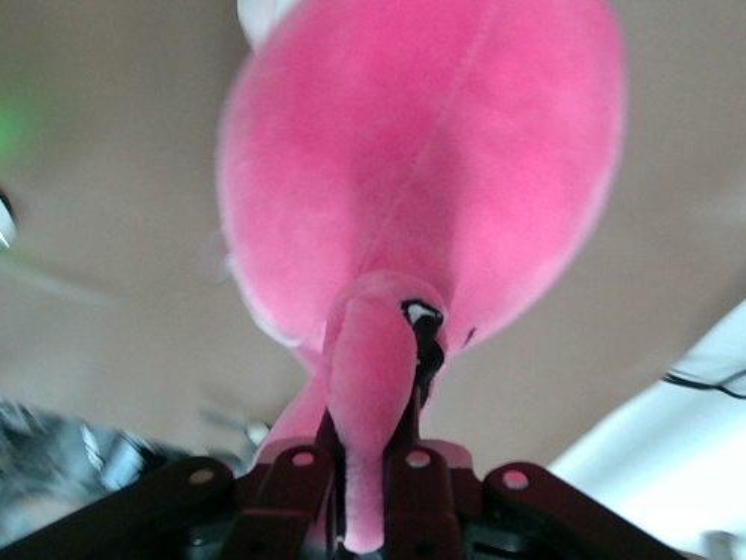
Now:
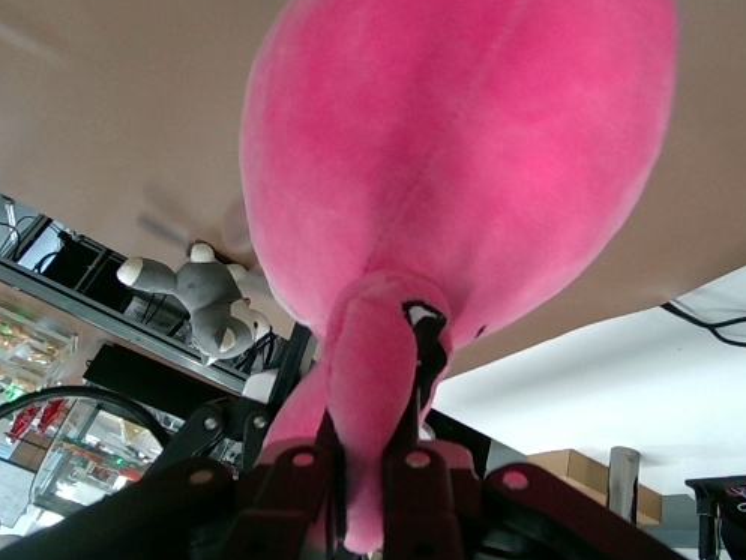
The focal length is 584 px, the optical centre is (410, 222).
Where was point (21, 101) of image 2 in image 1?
[91, 339]
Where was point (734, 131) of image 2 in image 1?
[645, 224]
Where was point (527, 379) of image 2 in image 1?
[586, 480]
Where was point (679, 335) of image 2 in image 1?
[697, 402]
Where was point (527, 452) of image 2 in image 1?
out of view
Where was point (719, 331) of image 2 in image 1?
[729, 388]
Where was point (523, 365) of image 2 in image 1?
[576, 468]
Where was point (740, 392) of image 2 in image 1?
out of view
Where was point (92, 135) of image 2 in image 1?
[150, 353]
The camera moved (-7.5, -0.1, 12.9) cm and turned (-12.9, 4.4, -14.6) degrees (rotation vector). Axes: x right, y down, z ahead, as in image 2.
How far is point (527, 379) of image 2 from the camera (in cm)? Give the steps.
Same point in image 1: (586, 480)
Lens distortion: small
With the camera's turn undone = (586, 480) rotated by (12.9, -4.4, 14.6) degrees = (479, 360)
Parallax in x = 479 - 527 = -48 px
Pixels from centre = 479 - 410 = 69 px
Depth = (focal length * move right - pixels from centre * move ahead) / parallax = (584 * (-7.5) - 69 * 12.9) / (-48) = (-4380 - 890.1) / (-48) = -5270.1 / (-48) = 109.8 cm
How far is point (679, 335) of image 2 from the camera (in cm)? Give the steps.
Same point in image 1: (697, 402)
Lens distortion: small
With the camera's turn undone = (697, 402) rotated by (12.9, -4.4, 14.6) degrees = (597, 318)
Parallax in x = 597 - 679 = -82 px
Pixels from centre = 597 - 410 = 187 px
Depth = (focal length * move right - pixels from centre * move ahead) / parallax = (584 * (-7.5) - 187 * 12.9) / (-82) = (-4380 - 2412.3) / (-82) = -6792.3 / (-82) = 82.8 cm
